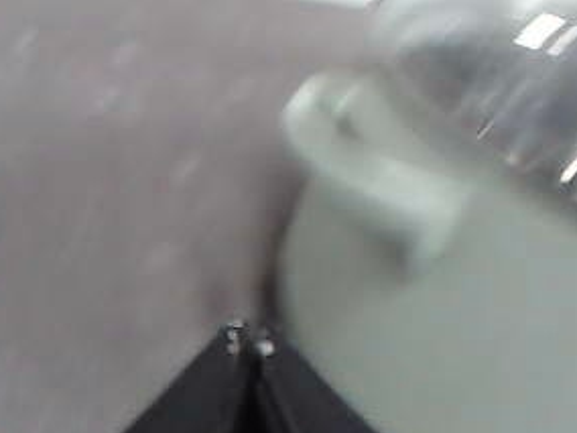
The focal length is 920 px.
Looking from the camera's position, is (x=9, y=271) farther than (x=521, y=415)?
Yes

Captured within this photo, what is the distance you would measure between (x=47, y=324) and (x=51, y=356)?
1.9 centimetres

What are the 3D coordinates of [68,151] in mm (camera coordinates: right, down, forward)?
(-117, -35, 485)

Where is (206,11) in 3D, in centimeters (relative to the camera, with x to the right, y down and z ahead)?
(-6.5, -16.2, 71.5)

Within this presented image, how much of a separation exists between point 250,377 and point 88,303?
11.11 inches

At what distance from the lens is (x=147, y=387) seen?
13.79 inches

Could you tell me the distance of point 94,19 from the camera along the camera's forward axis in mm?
650

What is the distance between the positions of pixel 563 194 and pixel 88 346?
0.636 ft

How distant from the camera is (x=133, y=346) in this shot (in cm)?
36.7

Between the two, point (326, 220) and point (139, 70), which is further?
point (139, 70)

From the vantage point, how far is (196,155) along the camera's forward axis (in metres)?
0.52

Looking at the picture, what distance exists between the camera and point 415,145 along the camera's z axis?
0.29 metres

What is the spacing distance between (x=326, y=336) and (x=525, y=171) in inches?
4.15

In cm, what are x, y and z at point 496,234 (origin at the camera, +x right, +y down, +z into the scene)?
(6.0, 0.5, 26.8)

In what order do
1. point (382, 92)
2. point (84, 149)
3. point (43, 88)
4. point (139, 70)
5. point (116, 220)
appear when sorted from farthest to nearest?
point (139, 70)
point (43, 88)
point (84, 149)
point (116, 220)
point (382, 92)

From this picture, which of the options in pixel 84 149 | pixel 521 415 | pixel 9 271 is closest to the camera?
pixel 521 415

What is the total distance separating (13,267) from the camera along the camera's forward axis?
390 mm

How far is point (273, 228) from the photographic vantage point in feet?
1.54

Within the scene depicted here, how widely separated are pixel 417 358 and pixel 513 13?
0.18 metres

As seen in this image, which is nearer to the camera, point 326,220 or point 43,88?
point 326,220

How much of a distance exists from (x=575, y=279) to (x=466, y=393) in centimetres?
5.3

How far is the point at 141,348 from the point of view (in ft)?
1.20

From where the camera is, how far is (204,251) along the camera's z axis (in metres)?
0.44
